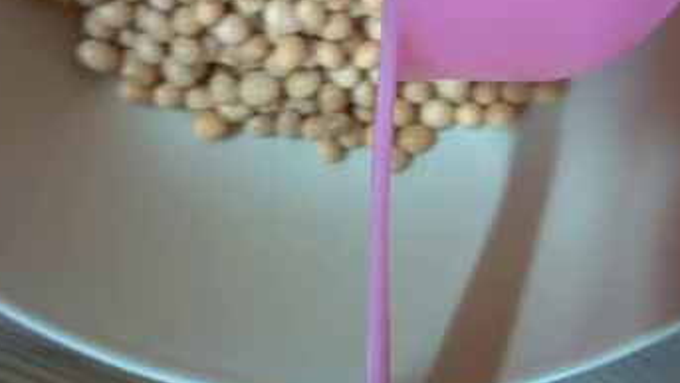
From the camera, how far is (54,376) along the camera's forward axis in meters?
0.25

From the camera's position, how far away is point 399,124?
0.14 m

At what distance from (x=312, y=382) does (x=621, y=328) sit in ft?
0.16

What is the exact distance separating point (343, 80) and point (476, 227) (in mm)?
41

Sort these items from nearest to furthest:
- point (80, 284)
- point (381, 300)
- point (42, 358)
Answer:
point (381, 300), point (80, 284), point (42, 358)

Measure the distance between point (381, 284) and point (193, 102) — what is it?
0.245 ft

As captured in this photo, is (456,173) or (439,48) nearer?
(439,48)

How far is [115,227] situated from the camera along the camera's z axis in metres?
0.12

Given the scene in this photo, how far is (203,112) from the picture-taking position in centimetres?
14.2

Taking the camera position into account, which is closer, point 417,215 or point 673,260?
point 673,260

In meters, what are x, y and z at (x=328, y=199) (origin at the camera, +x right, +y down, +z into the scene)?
(-0.002, 0.002, 0.141)

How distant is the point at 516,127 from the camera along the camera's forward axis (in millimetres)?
138

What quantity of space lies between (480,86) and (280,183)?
0.05 m

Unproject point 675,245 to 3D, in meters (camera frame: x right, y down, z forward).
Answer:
(0.053, 0.008, 0.098)

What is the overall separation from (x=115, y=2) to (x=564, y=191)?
3.73 inches

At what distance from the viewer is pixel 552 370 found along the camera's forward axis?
97mm

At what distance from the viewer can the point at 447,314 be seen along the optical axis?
0.11 m

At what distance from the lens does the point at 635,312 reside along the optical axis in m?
0.10

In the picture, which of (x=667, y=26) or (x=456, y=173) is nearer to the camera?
(x=667, y=26)

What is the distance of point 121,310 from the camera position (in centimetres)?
10.9

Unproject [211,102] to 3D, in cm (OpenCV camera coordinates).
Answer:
(-2.7, -1.9, 14.1)

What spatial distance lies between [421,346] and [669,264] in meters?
0.04

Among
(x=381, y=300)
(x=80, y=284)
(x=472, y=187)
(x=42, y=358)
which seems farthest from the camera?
(x=42, y=358)
